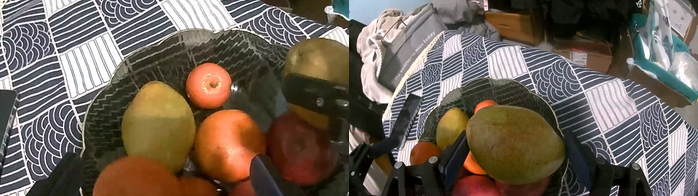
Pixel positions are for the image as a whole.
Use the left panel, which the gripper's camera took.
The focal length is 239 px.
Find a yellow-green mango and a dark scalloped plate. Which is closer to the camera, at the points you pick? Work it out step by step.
Yellow-green mango: pixel (157, 125), depth: about 18.2 cm
Dark scalloped plate: pixel (105, 100), depth: about 21.0 cm
Comparison: 18.2 < 21.0
Closer: yellow-green mango
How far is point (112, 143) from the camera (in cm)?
22.0
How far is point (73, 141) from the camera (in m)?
0.227
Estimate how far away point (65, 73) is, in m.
0.268
